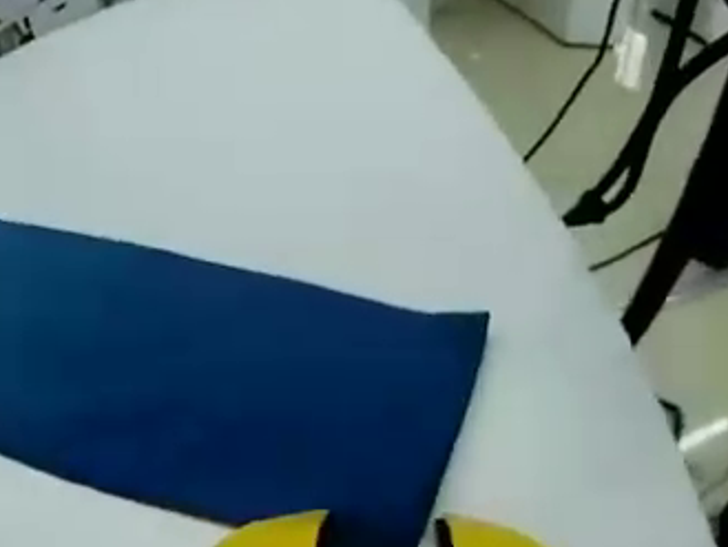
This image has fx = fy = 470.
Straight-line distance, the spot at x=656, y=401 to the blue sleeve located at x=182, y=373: 17 cm.
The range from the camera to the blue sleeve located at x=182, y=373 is 16 cm.
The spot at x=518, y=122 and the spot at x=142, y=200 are 174 cm apart.
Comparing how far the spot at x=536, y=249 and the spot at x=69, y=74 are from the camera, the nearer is the spot at x=536, y=249.
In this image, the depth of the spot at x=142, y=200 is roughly 25 cm.
